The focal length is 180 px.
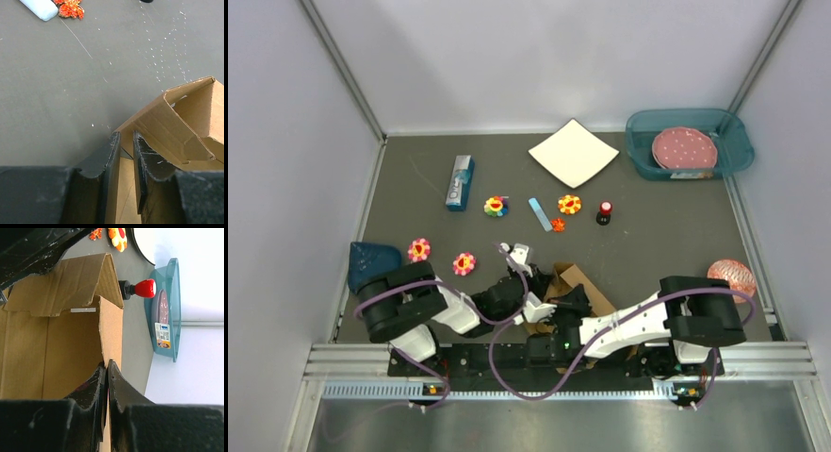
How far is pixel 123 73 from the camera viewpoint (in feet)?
0.702

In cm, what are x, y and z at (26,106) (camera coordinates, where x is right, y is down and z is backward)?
(-7.4, -0.5, -16.5)

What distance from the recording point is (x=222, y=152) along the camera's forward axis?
11.0cm

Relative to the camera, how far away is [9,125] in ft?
0.509

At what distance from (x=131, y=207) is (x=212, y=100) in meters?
0.116

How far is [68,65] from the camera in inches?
7.59

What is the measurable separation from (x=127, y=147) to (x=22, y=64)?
125 millimetres

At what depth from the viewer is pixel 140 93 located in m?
0.213

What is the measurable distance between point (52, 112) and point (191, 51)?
22.6cm

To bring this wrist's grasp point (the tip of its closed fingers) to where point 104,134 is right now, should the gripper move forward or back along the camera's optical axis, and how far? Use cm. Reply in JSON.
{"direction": "forward", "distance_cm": 3.2}

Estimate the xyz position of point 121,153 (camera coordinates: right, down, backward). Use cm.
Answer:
(0.9, 4.1, -17.7)

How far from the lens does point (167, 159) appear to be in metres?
0.141

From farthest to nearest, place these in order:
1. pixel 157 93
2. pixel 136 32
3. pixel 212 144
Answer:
pixel 136 32 → pixel 157 93 → pixel 212 144

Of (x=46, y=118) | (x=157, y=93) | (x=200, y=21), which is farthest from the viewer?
(x=200, y=21)

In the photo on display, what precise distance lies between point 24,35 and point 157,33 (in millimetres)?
173

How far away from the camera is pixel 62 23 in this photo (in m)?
0.208

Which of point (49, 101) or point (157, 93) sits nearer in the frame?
point (49, 101)

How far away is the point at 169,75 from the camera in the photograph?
23.9 centimetres

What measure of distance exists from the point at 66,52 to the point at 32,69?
4.0cm

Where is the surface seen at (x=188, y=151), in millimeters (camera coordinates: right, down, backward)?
(51, 26, -118)

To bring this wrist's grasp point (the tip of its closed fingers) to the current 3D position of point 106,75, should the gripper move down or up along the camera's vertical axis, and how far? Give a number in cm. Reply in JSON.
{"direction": "up", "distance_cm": 6.0}

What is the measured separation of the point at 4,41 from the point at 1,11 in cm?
3.5

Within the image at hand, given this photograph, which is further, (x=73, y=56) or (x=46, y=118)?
(x=73, y=56)

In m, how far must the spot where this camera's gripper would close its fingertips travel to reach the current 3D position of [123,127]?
0.015

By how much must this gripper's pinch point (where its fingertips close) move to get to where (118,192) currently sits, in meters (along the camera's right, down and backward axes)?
(-0.006, 0.053, -0.015)

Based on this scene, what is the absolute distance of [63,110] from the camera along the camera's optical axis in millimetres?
175
